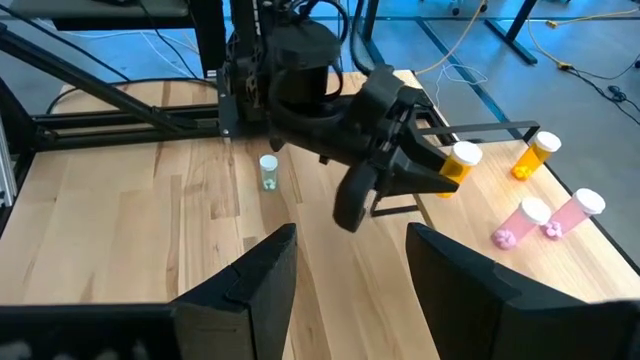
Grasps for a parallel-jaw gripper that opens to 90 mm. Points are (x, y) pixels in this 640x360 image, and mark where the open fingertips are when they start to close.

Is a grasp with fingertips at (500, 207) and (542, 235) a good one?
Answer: Yes

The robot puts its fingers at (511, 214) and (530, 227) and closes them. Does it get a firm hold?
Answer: No

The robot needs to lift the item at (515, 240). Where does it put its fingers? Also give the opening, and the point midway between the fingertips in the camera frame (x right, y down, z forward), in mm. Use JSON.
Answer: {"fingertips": [[487, 220], [551, 236]], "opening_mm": 63, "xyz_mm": [190, 48, 315]}

